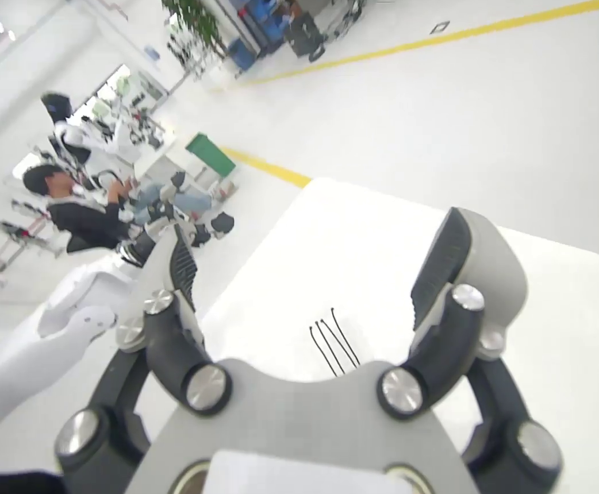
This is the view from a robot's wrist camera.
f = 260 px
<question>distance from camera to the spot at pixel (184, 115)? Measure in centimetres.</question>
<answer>492.3</answer>
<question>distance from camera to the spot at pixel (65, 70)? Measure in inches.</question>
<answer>183.1</answer>
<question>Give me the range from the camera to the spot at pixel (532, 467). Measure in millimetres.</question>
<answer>62</answer>
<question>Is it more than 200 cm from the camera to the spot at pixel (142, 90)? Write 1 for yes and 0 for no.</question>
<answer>1</answer>
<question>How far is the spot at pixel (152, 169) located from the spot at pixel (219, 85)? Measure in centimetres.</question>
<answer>349.2</answer>
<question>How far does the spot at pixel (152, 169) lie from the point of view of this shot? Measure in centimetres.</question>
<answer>273.2</answer>
